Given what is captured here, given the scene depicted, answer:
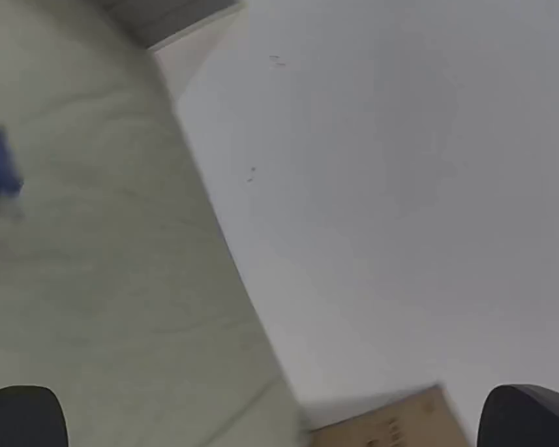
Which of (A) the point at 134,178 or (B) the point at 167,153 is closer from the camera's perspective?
(A) the point at 134,178

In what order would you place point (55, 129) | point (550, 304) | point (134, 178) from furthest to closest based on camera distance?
1. point (550, 304)
2. point (134, 178)
3. point (55, 129)

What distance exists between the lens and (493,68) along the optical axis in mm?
1066

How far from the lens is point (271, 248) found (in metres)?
1.204

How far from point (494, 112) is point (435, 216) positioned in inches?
16.29

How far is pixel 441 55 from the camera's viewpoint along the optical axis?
3.591 feet

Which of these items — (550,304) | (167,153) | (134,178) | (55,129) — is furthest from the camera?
(550,304)

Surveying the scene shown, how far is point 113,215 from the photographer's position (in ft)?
1.893

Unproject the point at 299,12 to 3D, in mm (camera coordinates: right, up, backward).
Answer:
(72, 737, -1164)

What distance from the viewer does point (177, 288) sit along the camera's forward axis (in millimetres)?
705

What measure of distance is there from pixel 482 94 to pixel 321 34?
1.910 ft

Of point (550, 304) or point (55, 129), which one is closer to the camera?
point (55, 129)

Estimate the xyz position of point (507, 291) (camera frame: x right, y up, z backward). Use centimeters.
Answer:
(76.8, -23.0, -108.5)

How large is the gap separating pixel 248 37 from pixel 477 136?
0.847 metres

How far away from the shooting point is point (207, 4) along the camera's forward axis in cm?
102.0

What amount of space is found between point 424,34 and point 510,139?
1.499ft

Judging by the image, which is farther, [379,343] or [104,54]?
[379,343]

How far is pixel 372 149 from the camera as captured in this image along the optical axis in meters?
1.146

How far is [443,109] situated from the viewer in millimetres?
1103

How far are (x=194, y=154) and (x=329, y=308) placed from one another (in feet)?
2.149

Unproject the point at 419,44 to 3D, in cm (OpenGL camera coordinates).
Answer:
(47.6, 60.4, -110.5)

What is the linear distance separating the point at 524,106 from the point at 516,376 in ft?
3.096

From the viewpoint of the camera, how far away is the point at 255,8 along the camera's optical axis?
1.185 m
